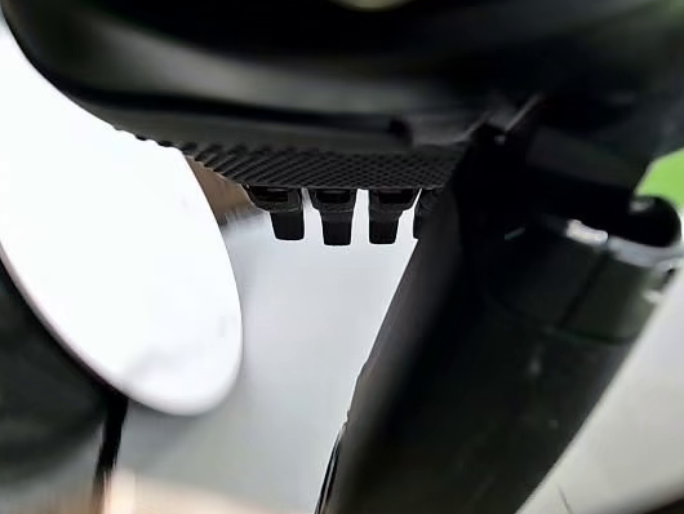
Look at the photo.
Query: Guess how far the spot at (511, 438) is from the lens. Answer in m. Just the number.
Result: 0.057
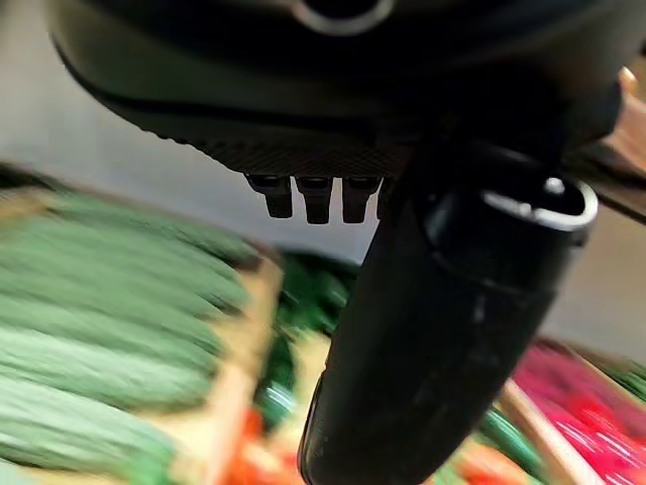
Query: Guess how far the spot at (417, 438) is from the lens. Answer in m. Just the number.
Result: 0.064
